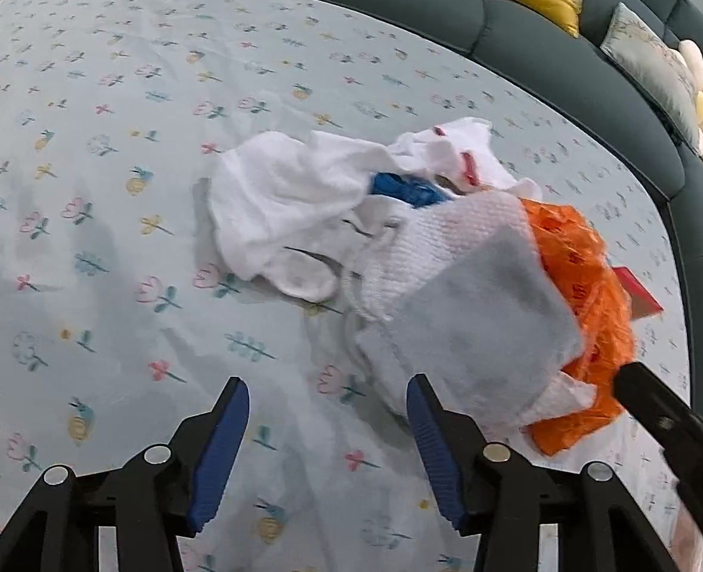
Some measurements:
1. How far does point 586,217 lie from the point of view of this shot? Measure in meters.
Roughly 0.284 m.
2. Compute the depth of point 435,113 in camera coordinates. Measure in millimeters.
About 276 mm.
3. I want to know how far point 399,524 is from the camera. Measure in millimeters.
Around 147 mm.
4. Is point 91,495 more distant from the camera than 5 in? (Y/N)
N
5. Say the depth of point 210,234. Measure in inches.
It's 7.1 in away.
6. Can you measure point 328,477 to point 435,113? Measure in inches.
It's about 10.8 in.
